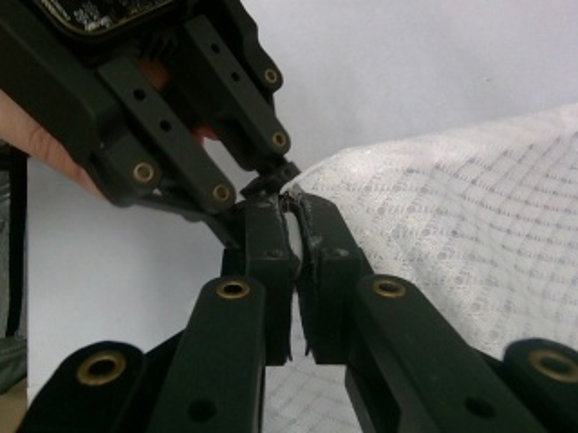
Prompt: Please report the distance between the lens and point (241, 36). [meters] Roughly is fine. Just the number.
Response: 0.13

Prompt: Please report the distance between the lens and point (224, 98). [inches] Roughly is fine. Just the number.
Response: 5

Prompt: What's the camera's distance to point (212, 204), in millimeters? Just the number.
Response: 107

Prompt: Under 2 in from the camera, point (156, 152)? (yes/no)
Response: no

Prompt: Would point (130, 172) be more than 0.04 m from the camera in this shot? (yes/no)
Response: yes

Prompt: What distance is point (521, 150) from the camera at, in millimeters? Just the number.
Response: 166

